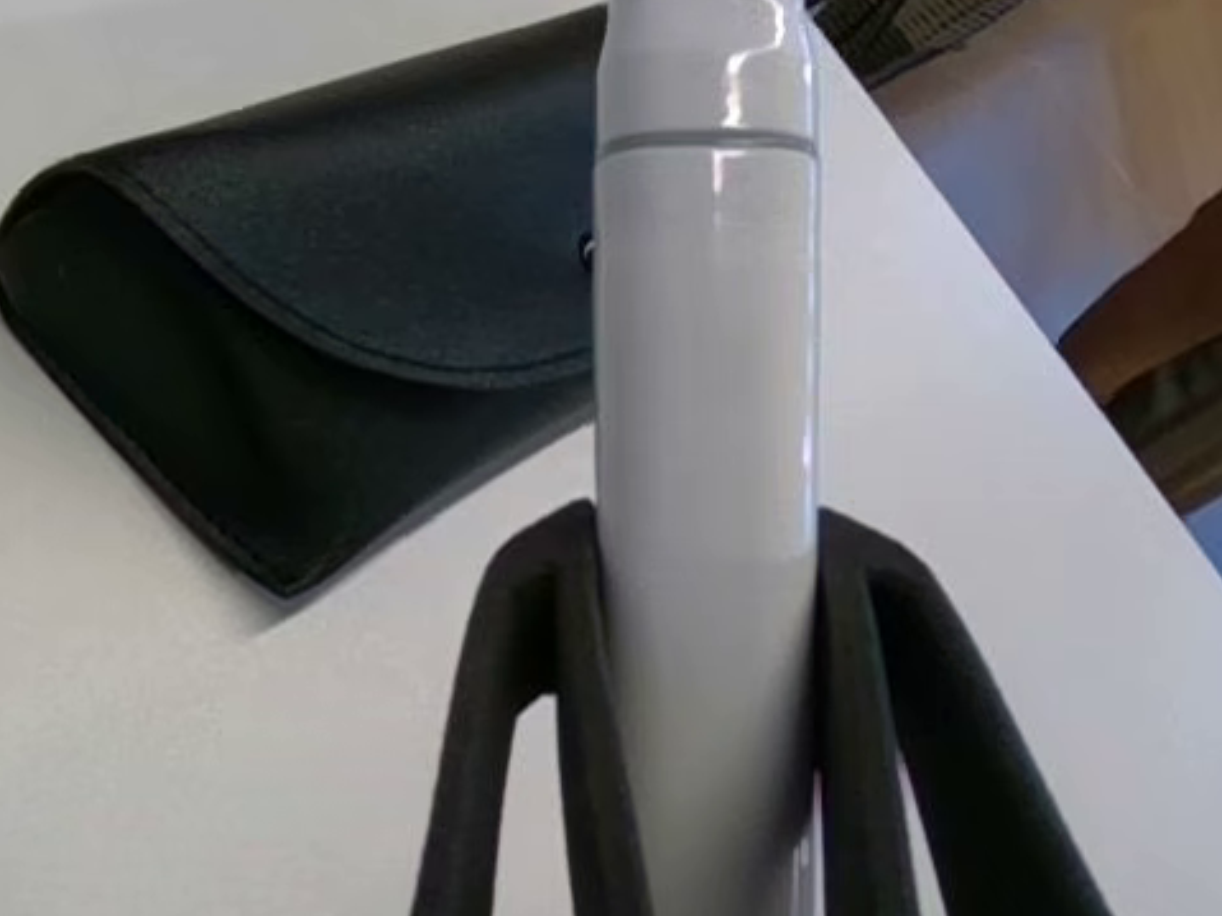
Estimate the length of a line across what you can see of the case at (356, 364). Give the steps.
Actual size: about 7.3 cm
Edge pixels: (281, 101), (405, 533)
Apparent size = sqrt((405 - 281)^2 + (533 - 101)^2) = 449 px
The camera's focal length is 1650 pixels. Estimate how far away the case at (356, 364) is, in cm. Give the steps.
Depth = focal length * actual size / apparent size = 1650 * 7.3 / 449 = 26.8 cm
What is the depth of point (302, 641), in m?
0.27
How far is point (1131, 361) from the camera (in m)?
1.52
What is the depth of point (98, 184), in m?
0.24
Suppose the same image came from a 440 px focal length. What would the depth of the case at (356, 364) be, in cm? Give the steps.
Depth = focal length * actual size / apparent size = 440 * 7.3 / 449 = 7.2 cm
